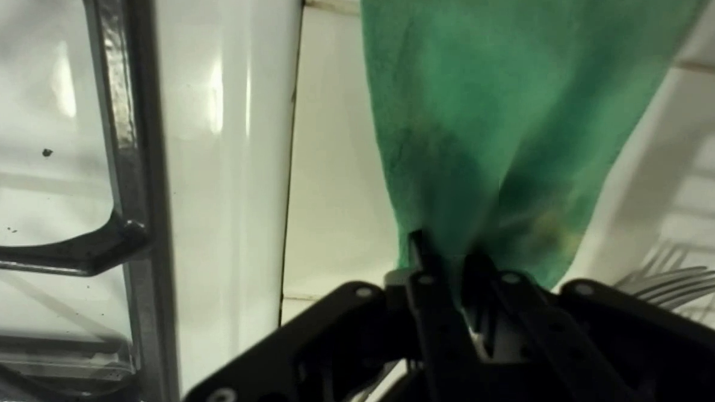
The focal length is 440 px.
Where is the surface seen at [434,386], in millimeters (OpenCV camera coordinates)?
(14, 33, 77)

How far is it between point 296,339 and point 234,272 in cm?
8.4

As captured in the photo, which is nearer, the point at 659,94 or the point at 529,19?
the point at 529,19

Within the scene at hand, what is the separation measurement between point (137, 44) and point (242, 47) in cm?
3.2

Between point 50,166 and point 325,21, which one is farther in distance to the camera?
point 50,166

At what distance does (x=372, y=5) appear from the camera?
0.423ft

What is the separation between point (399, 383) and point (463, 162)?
0.261ft

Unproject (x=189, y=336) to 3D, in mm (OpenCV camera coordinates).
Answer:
(-73, 59, 194)

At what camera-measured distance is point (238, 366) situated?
0.092m

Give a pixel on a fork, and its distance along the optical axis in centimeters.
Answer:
[674,286], 18.4 centimeters

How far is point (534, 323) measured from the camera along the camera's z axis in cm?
9.8

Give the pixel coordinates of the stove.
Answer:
[213,228]

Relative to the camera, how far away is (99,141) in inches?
7.32

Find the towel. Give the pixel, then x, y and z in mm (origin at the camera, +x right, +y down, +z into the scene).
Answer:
[514, 113], at (50, -28, 139)

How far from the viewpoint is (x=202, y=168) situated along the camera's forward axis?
15.8 centimetres

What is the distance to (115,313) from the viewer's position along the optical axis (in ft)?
0.765

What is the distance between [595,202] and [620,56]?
0.053m

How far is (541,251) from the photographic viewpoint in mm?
162

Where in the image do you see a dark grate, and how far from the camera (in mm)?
(152,300), 183 mm

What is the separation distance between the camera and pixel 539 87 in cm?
13.6

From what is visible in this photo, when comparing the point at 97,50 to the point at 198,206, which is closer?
the point at 97,50
